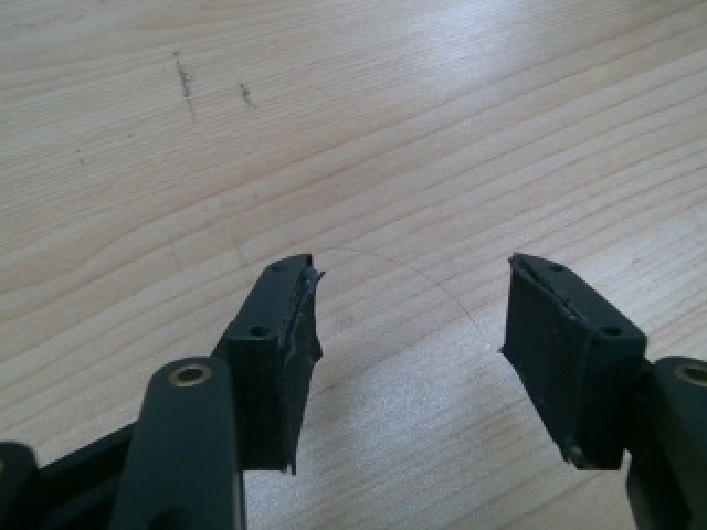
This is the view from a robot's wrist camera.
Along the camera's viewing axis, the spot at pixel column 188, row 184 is 16.4 centimeters out.
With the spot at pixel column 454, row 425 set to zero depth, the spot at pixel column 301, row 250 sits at 2.9 centimeters.
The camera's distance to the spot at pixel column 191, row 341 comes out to 13.5 centimeters.
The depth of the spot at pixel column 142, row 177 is 16.7 centimeters.
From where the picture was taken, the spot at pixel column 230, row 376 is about 7.1 centimeters away.
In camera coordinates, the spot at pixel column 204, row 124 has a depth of 17.7 centimeters.
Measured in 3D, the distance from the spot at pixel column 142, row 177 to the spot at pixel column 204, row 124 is 3.0 centimeters.
